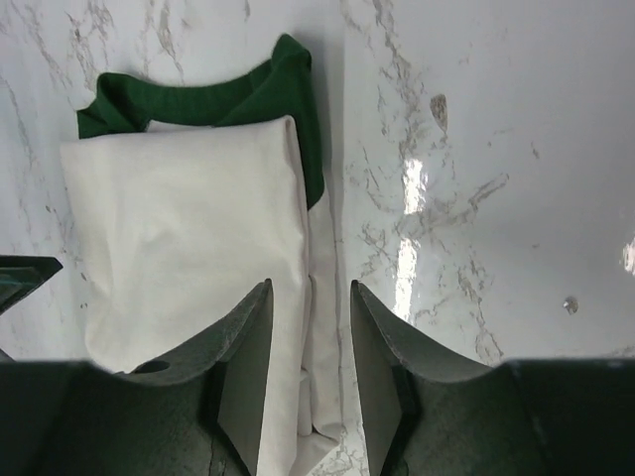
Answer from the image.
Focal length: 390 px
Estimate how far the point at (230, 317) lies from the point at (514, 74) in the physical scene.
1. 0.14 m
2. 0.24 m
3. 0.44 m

1

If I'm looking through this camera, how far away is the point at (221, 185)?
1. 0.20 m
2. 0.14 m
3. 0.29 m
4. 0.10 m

1

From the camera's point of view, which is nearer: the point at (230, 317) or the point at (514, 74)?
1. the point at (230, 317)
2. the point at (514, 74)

1

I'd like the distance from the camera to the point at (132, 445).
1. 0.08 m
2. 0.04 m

2

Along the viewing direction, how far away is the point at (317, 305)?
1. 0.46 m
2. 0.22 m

2

